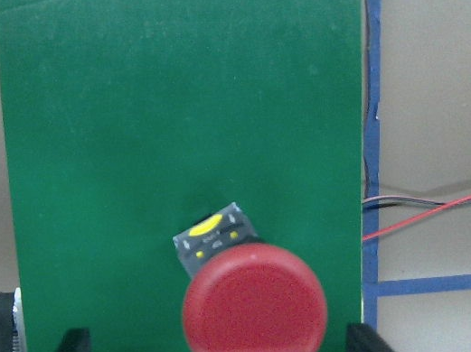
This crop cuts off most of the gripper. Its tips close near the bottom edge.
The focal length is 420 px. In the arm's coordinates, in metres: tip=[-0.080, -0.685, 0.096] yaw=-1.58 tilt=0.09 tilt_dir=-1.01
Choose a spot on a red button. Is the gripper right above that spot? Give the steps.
Red button: pixel (256, 308)
Going straight down, the gripper lands at: (215, 335)
Error right in the image ≈ 0.013 m
Error up in the image ≈ 0.014 m
Image right, in the arm's axes = (cos(yaw), sin(yaw)) = (cos(-1.58), sin(-1.58)) = (-0.009, -1.000)
Image up, in the arm's axes = (-sin(yaw), cos(yaw)) = (1.000, -0.009)
Move = error right × image right + error up × image up = 0.013 × (-0.009, -1.000) + 0.014 × (1.000, -0.009) = (0.014, -0.013) m
New position = tip + move = (-0.080, -0.685) + (0.014, -0.013) = (-0.066, -0.698) m
Length of the move = √(0.014² + (-0.013)²) = 0.019 m
Lined up (within 0.02 m)? 0.019 < 0.02, so yes
